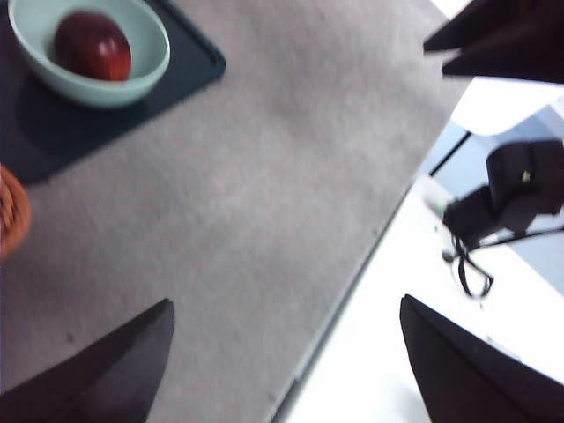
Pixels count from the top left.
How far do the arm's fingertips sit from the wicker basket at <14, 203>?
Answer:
roughly 0.21 meters
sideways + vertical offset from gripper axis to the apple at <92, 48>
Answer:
left by 0.16 meters, up by 0.08 meters
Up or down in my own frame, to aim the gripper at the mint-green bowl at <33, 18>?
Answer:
up
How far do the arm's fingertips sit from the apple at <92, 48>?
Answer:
roughly 0.31 meters
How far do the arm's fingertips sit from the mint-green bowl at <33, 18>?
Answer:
roughly 0.36 meters
